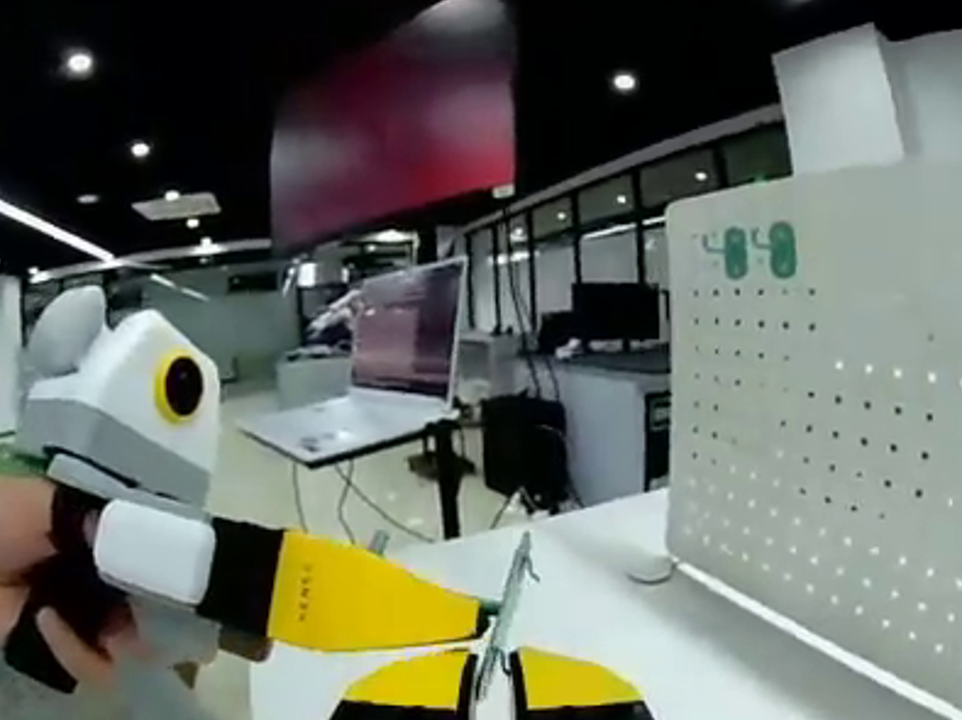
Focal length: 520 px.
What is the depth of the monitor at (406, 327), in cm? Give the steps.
True size ≈ 21.6 cm
Opposite edges: (400, 391), (413, 270)
Size in pixels = √((413 - 400)² + (391 - 270)²) = 122 px
Depth = focal length × true size / size in pixels = 520 × 21.6 / 122 = 92.1 cm
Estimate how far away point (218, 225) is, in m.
5.02
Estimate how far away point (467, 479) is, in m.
3.30
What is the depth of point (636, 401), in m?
2.31
